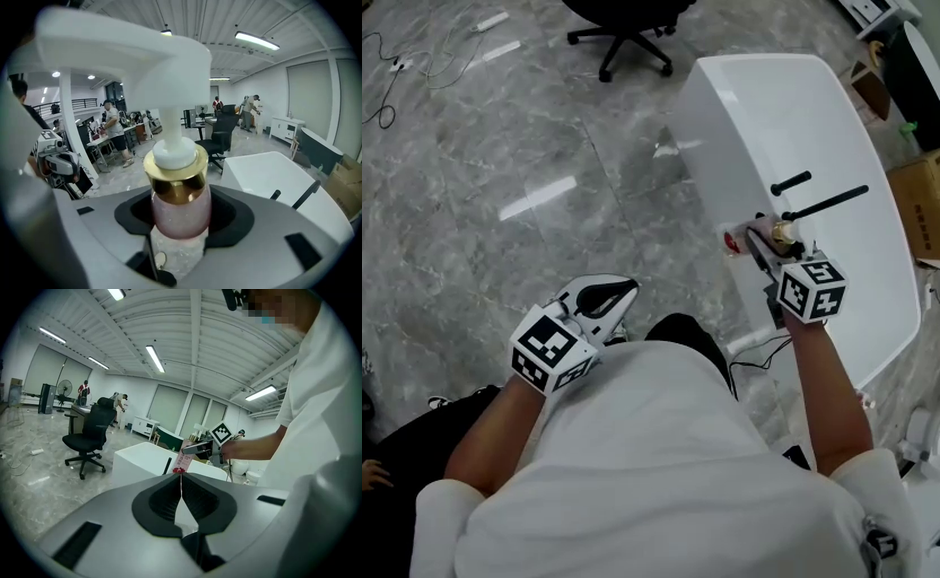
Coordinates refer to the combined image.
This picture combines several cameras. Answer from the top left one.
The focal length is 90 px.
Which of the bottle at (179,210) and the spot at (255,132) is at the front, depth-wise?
The bottle at (179,210).

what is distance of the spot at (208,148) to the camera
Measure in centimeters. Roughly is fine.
~127 cm.

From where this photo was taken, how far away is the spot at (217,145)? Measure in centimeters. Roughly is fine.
~134 cm.

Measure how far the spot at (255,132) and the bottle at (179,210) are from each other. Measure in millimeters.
~4087 mm.

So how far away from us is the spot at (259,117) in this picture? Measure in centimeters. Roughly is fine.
~267 cm.

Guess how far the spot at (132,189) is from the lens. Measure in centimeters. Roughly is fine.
~125 cm.

